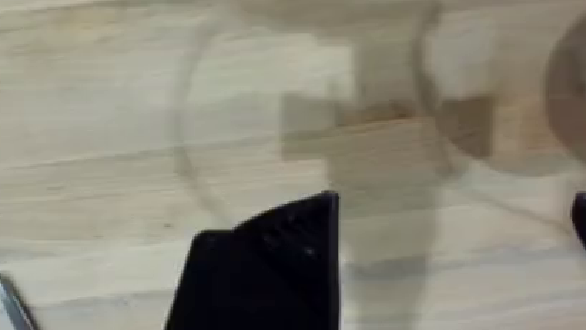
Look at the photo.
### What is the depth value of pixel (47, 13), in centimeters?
around 49.3 cm

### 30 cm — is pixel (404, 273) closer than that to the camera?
no

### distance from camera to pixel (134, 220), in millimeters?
around 521 mm

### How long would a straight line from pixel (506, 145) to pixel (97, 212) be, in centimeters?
around 40.2 cm

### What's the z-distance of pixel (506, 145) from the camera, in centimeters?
around 48.6 cm

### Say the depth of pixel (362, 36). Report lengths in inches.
around 18.9 in

